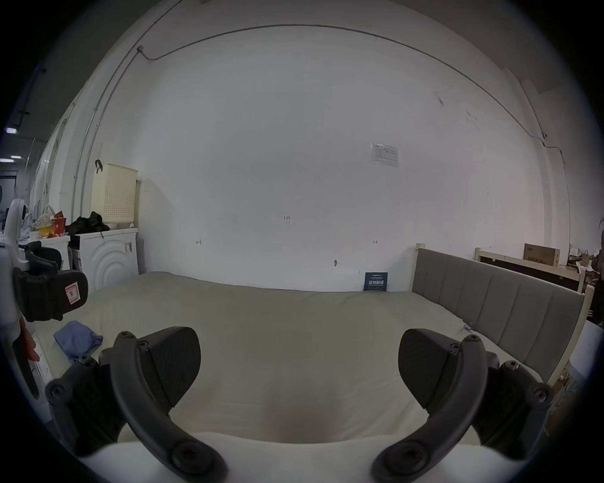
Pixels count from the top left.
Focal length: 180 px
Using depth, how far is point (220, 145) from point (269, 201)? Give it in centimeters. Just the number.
57.4

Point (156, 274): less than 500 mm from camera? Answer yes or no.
No.

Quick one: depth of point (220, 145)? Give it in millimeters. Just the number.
1087

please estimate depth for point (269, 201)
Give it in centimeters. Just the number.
113.1

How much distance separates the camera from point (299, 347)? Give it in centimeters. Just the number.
54.5

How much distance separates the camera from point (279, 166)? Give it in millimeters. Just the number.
1110

